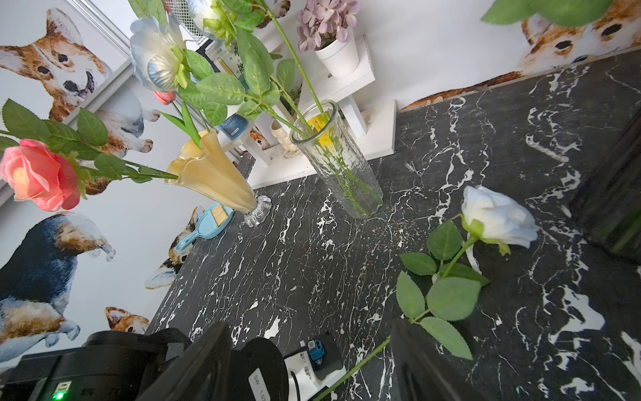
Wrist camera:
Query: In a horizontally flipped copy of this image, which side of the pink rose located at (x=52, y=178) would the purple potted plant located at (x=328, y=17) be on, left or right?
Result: left
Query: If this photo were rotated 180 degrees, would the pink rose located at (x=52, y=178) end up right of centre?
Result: yes
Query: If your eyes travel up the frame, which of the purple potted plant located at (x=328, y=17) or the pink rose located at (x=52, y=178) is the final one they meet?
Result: the purple potted plant
